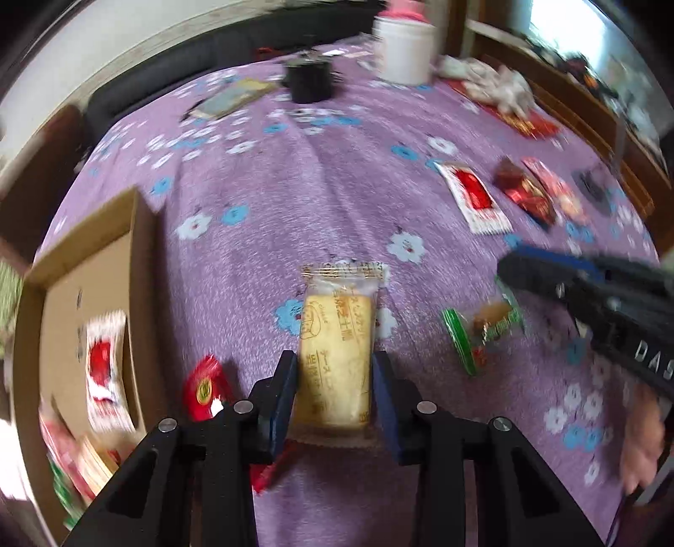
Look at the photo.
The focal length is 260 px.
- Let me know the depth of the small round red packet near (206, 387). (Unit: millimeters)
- About 108 mm.
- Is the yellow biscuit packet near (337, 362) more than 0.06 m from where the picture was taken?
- yes
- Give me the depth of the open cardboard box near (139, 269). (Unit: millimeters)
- Approximately 127 mm.
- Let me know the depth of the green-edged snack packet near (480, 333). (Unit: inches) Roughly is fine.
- It's about 5 in away.
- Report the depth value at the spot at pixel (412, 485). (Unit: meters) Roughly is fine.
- The depth is 0.10 m.
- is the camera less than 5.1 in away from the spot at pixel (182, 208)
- no
